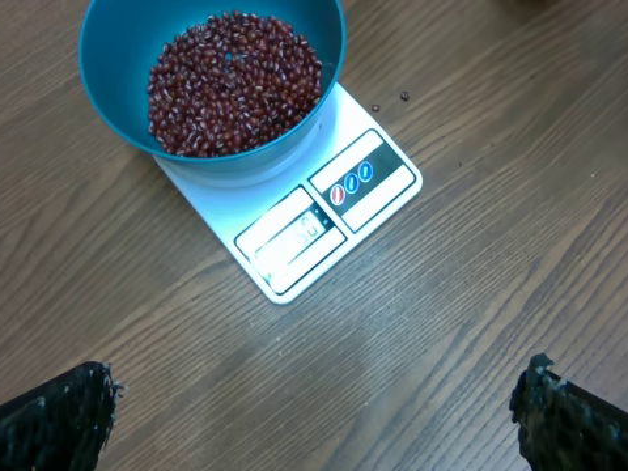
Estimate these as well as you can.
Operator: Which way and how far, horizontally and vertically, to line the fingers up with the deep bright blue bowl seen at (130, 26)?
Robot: Lining up the fingers on the deep bright blue bowl means moving them 134 millimetres to the left and 74 millimetres up.
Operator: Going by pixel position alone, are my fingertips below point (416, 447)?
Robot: No.
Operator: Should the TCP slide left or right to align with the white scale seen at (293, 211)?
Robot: Aligning the TCP with the white scale requires a shift to the left.
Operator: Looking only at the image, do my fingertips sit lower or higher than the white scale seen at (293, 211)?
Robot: In the image, the fingertips appear lower than the white scale seen at (293, 211).
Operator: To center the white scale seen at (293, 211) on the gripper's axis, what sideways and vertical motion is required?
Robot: In the gripper's frame, pointing the fingers straight at the white scale seen at (293, 211) calls for a shift of 20 millimetres to the left and 54 millimetres down.
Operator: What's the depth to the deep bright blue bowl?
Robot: The camera sees the deep bright blue bowl at a depth of 299 millimetres.
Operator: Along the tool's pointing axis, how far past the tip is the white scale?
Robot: The axial distance from the jaws to the white scale is 231 millimetres.
